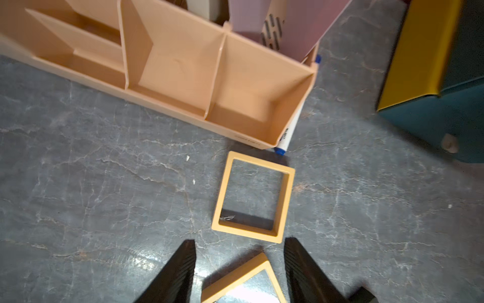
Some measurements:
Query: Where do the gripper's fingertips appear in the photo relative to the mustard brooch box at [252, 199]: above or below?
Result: The gripper's fingertips appear below the mustard brooch box at [252, 199] in the photo.
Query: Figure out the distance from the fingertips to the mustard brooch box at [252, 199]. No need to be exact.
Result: Close to 0.14 meters.
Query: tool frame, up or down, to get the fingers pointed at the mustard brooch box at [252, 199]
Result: Move the gripper down.
